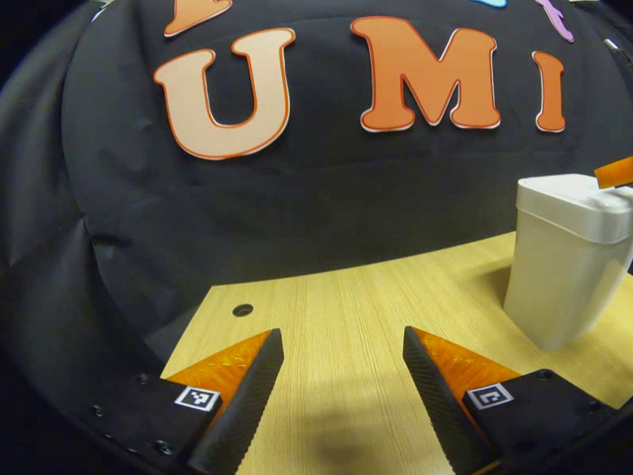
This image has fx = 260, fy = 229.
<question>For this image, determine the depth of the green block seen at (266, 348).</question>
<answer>I don't see any green block in this image.</answer>
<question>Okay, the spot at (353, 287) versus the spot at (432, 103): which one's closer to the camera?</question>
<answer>Closer: the spot at (432, 103)</answer>
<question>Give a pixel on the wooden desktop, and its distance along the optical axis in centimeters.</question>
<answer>(343, 314), 52.4 cm</answer>
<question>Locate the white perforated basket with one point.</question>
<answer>I can't answer that: there isn't a white perforated basket in the photo.</answer>
